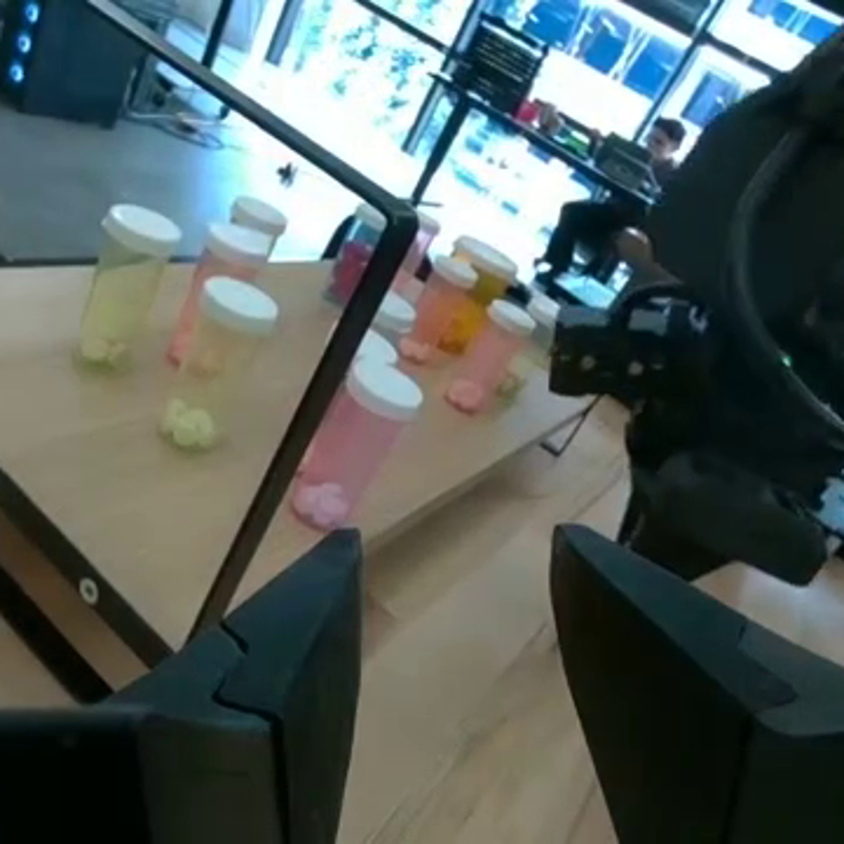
If the camera's axes are x right, y down, z forward, what are the coordinates of the bottle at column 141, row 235 relative to the camera, in inches?
Answer: (-3.6, -2.8, 11.1)
